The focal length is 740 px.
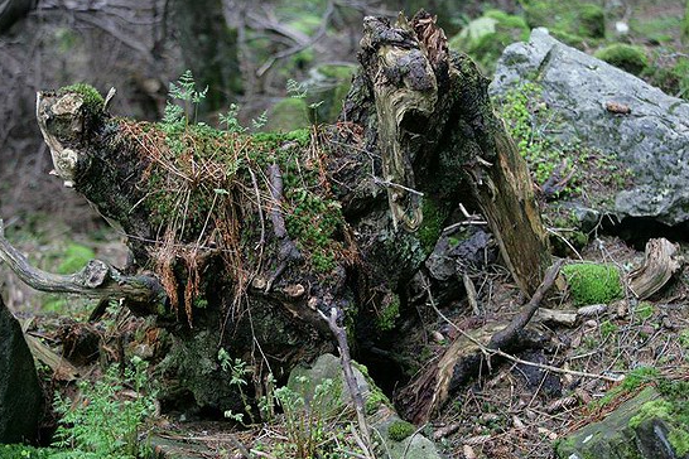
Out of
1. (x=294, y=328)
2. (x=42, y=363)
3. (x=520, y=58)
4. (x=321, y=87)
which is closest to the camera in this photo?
(x=294, y=328)

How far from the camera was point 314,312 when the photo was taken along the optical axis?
457 cm

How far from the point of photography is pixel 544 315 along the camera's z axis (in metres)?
5.31

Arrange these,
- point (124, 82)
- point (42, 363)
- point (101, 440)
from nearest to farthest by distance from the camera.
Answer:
point (101, 440)
point (42, 363)
point (124, 82)

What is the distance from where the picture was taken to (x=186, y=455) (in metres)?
4.14

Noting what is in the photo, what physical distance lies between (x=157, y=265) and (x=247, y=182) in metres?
0.78

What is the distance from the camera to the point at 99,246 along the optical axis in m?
10.3

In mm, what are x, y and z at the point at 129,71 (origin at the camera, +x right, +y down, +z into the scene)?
(-3592, -2644, 12459)

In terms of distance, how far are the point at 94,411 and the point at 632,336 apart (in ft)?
11.3

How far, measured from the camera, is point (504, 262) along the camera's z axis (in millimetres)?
6034

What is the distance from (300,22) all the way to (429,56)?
12.4m

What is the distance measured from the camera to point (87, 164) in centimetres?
455

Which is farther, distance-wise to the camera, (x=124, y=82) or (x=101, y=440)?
(x=124, y=82)

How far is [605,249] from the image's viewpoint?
636 centimetres

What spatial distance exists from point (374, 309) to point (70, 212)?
25.1 ft

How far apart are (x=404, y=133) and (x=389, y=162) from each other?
0.22 metres

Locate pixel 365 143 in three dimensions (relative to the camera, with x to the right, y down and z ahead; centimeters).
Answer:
(14, -57, 495)

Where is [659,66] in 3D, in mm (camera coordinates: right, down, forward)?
(3574, -1855, 8409)

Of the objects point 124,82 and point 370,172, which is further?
point 124,82

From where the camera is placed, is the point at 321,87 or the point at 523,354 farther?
the point at 321,87

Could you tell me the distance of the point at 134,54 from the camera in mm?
12764

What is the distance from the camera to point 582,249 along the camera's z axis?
20.9 feet

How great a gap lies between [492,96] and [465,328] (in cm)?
302
